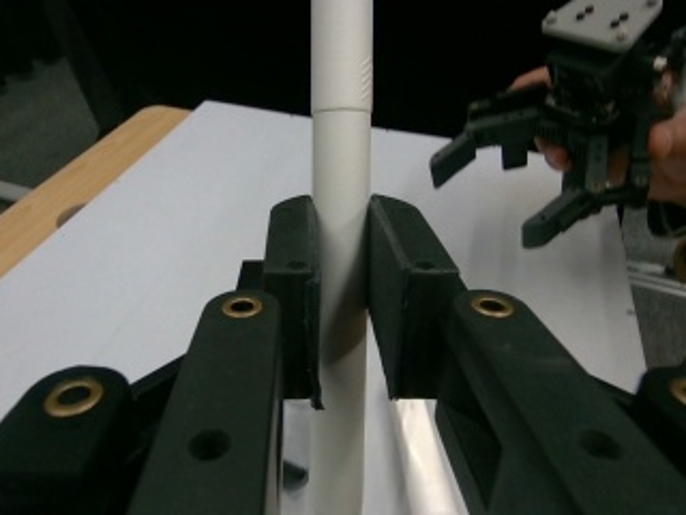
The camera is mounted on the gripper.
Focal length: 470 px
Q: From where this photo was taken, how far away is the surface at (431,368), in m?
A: About 0.086 meters.
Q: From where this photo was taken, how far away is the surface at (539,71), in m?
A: About 0.359 meters.
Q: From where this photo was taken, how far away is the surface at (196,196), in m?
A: About 0.461 meters.
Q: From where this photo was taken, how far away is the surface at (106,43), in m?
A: About 0.926 meters.
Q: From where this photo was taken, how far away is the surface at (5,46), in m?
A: About 1.908 meters.
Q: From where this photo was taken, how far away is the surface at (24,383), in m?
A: About 0.303 meters.
